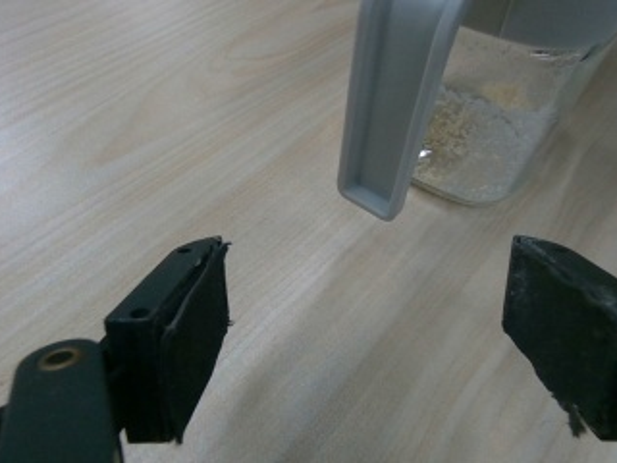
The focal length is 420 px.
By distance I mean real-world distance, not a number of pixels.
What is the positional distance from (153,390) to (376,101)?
84 millimetres

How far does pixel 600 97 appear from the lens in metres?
0.205

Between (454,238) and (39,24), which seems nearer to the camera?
(454,238)

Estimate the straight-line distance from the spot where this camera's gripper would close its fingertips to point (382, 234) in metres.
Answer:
0.045

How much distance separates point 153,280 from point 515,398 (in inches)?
4.26

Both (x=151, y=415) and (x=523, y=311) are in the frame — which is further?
(x=523, y=311)

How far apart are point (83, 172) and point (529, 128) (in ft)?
0.551

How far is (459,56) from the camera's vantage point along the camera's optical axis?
117 mm

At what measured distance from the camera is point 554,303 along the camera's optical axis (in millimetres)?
78

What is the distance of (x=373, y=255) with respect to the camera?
0.150m

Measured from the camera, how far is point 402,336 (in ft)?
0.436

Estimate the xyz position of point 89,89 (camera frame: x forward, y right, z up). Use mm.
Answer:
(206, -105, 68)

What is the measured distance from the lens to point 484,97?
12.4cm

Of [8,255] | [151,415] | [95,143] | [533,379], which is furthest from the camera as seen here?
[95,143]

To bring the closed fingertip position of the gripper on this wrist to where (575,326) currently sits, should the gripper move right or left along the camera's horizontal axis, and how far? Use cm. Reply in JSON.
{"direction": "right", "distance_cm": 3.2}

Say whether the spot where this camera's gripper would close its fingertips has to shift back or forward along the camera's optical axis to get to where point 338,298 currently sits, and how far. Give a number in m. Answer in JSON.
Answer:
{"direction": "forward", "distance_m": 0.029}

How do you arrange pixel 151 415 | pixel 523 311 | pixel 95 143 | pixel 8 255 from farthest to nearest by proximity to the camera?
pixel 95 143, pixel 8 255, pixel 523 311, pixel 151 415

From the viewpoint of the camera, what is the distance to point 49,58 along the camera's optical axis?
22.2 cm

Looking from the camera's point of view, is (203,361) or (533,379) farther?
(533,379)

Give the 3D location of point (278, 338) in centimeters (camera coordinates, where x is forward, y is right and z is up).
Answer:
(13.3, -0.9, -3.4)

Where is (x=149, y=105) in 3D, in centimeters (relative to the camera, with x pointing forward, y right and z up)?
(20.0, -7.4, 5.9)

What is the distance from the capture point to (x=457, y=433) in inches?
4.57

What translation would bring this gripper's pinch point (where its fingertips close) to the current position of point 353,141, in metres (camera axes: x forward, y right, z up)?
(0.008, -0.003, 0.033)

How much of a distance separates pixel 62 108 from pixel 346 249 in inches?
5.84

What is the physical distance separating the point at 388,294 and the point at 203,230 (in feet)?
0.234

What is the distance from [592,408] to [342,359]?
0.072 m

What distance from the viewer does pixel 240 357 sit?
0.426ft
